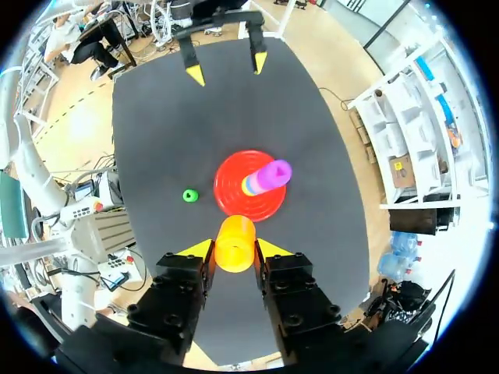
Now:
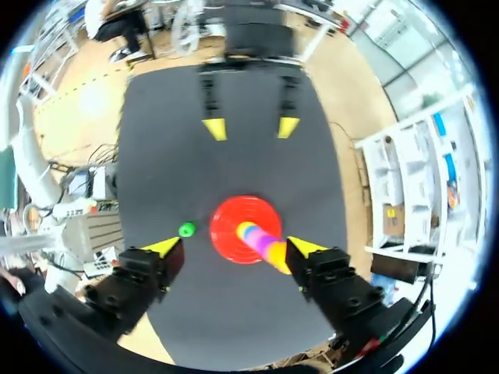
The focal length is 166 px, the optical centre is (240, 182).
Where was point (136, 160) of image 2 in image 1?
[132, 144]
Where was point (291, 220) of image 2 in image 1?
[296, 169]
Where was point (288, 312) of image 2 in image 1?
[315, 273]
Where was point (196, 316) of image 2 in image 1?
[218, 294]
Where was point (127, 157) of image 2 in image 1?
[124, 144]
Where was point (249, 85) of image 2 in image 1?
[227, 57]
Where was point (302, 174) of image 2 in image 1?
[295, 123]
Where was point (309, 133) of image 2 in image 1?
[293, 87]
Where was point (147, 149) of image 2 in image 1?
[142, 132]
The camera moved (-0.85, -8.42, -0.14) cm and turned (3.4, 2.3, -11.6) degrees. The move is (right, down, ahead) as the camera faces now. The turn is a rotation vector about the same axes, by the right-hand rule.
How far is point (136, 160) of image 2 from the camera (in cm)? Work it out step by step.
Same point in image 1: (132, 144)
Lens distortion: too large to triangulate
Estimated depth: about 37.5 cm
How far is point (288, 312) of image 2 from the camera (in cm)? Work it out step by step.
Same point in image 1: (315, 273)
Lens distortion: too large to triangulate
Estimated depth: about 37.9 cm
